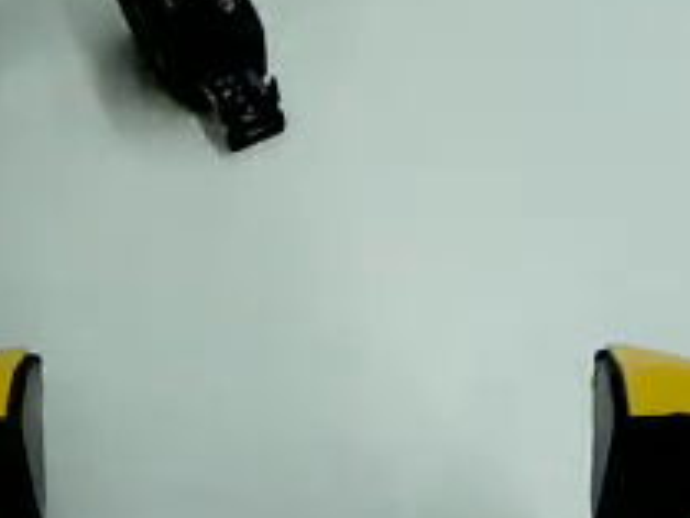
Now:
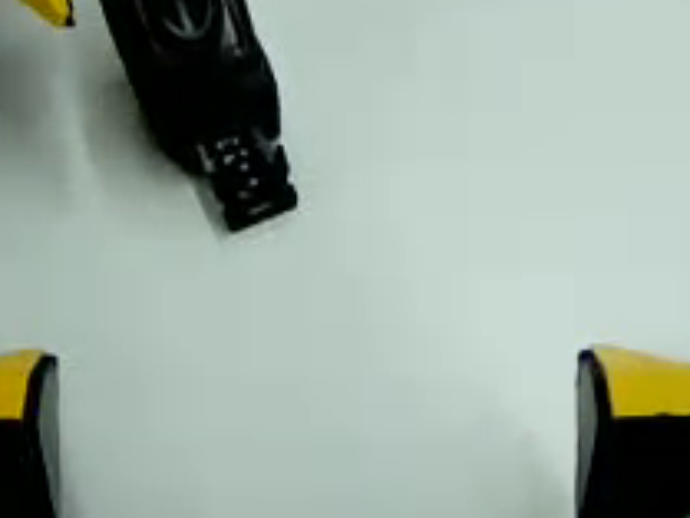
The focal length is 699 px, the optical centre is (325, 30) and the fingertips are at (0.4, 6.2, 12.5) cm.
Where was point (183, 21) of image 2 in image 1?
out of view
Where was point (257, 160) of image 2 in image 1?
[251, 93]
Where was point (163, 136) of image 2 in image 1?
[167, 77]
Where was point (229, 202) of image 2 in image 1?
[232, 125]
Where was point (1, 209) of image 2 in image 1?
[25, 151]
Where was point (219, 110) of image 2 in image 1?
[215, 56]
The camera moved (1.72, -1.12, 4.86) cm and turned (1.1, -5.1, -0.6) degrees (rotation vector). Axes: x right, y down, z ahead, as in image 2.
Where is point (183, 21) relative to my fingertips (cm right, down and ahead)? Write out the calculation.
In image 1: out of view, so can't triangulate
Depth ≈ 21.8 cm
Right of the camera = (x - centre x) * depth / focal length = (183 - 325) * 21.8 / 699 = -4.4 cm
Down from the camera = (y - centre y) * depth / focal length = (21 - 30) * 21.8 / 699 = -0.3 cm
Offset = (right, down, depth) - fingertips = (-4.4, -0.3, 21.8) - (0.4, 6.2, 12.5) = (-4.8, -6.5, 9.3) cm
Between the fingers? no
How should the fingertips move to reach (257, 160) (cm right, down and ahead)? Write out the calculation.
In image 1: (251, 93)
Lens distortion: small
Corrected for the turn = (251, 93) rotated by (-1.1, 5.1, 0.6) degrees = (313, 106)
Shift in x = 313 - 257 = 56 px
Pixels from centre = 313 - 325 = -12 px
Depth = (focal length * move right - pixels from centre * move ahead) / shift = (699 * 1.72 - (-12) * 4.86) / 56 = (1202.28 - (-58.32)) / 56 = 1260.6 / 56 = 22.5 cm
Right of the camera = (x - centre x) * depth / focal length = (257 - 325) * 22.5 / 699 = -2.2 cm
Down from the camera = (y - centre y) * depth / focal length = (160 - 30) * 22.5 / 699 = 4.2 cm
Offset = (right, down, depth) - fingertips = (-2.2, 4.2, 22.5) - (0.4, 6.2, 12.5) = (-2.6, -2.0, 10.0) cm
Between the fingers? no
